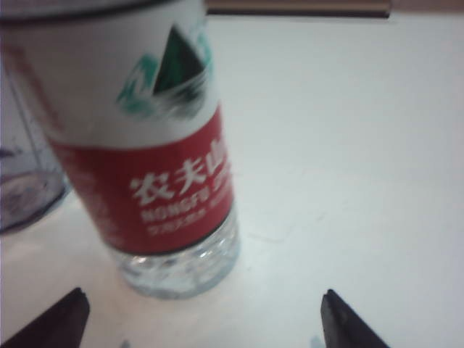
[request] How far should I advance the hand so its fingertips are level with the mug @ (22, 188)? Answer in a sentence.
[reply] The remaining forward travel before the fingers are even with the mug @ (22, 188) is 9.3cm.
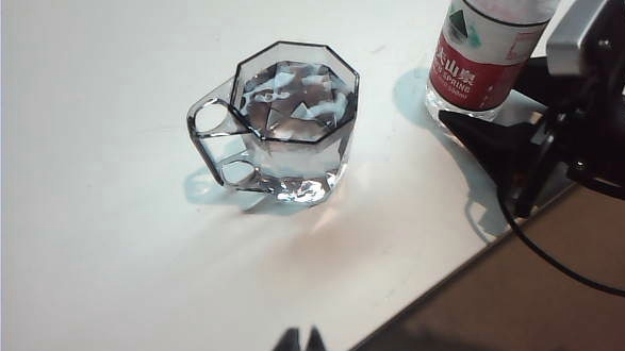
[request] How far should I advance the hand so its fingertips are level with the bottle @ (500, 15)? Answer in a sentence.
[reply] The remaining forward travel before the fingers are even with the bottle @ (500, 15) is 24.2cm.
